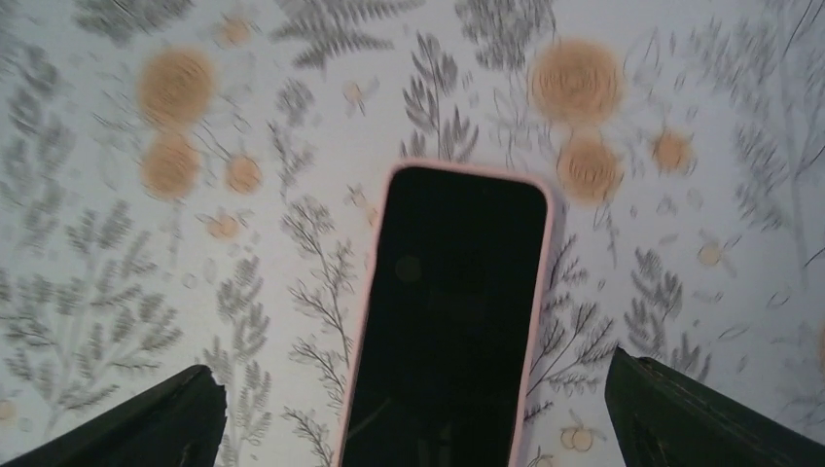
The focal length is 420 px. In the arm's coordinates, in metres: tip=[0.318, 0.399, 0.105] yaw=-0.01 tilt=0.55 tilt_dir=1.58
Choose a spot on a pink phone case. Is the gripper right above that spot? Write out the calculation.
Pink phone case: pixel (413, 162)
Spot straight below the gripper: (428, 335)
Gap right in the picture ≈ -0.006 m
Gap up in the picture ≈ 0.079 m
Picture right, in the arm's axes = (cos(yaw), sin(yaw)) = (cos(-0.01), sin(-0.01)) = (1.000, -0.010)
Picture up, in the arm's axes = (-sin(yaw), cos(yaw)) = (0.010, 1.000)
Move = gap right × picture right + gap up × picture up = -0.006 × (1.000, -0.010) + 0.079 × (0.010, 1.000) = (-0.005, 0.079) m
Goal = tip + move = (0.318, 0.399) + (-0.005, 0.079) = (0.313, 0.478) m
Length of the move = √((-0.005)² + 0.079²) = 0.079 m
Lined up (within 0.02 m)? 0.079 ≥ 0.02, so no
